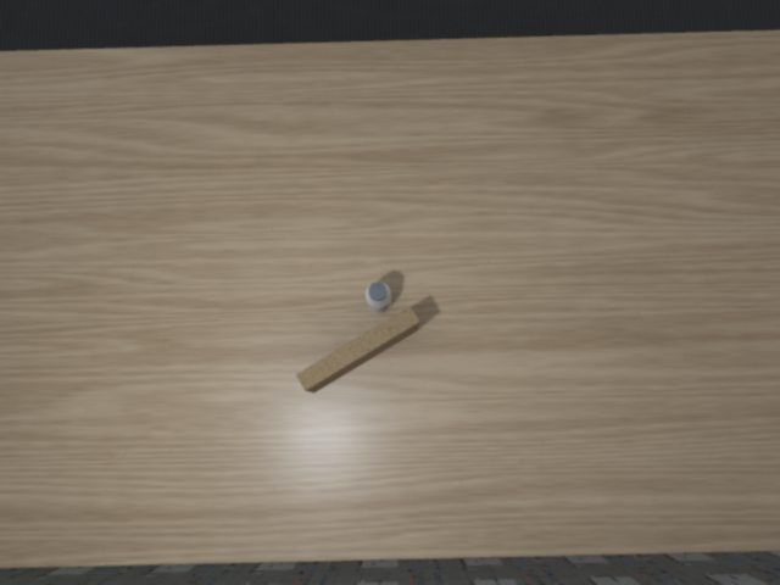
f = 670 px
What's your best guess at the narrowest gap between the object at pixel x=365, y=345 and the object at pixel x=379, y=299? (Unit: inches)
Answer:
1.1 in
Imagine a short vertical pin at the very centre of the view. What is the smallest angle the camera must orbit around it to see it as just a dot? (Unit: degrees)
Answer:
10°
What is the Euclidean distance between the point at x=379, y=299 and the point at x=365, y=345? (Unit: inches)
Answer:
3.2 in
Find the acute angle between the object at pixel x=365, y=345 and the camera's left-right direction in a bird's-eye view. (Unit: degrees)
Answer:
31°
